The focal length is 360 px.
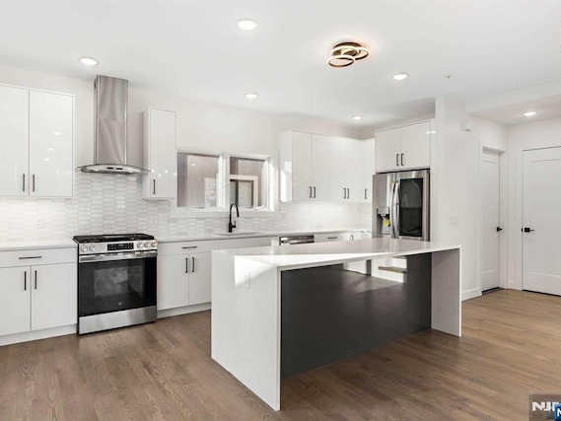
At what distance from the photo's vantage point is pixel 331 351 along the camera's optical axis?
2.96m

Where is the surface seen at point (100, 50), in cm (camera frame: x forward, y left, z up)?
(333, 167, 148)

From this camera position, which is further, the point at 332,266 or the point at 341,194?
the point at 341,194

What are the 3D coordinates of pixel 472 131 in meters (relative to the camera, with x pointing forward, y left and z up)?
(5.14, -2.71, 1.11)

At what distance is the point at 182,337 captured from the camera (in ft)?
11.6

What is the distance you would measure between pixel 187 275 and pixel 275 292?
2308 mm

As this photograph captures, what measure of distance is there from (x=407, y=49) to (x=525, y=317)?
3314 millimetres

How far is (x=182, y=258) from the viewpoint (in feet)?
13.9

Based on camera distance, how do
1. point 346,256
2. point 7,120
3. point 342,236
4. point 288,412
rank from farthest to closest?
point 342,236
point 7,120
point 346,256
point 288,412

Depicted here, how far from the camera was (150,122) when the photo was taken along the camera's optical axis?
4231mm

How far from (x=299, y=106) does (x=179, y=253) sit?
8.80ft

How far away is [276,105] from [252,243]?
198 cm

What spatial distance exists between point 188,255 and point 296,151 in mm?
2283

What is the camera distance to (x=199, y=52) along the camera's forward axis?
337 centimetres

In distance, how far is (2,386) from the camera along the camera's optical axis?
2.55 m

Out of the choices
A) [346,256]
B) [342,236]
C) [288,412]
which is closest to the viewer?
[288,412]

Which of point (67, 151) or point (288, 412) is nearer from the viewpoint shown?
point (288, 412)

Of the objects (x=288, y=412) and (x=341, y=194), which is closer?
(x=288, y=412)

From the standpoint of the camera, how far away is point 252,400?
2.37 metres

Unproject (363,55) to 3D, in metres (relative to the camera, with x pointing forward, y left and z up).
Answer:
(3.30, -0.75, 1.40)

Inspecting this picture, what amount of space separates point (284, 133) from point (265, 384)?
13.0 feet

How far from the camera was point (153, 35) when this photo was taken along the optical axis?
3024 mm

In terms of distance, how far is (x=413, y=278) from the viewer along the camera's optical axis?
3.68 meters
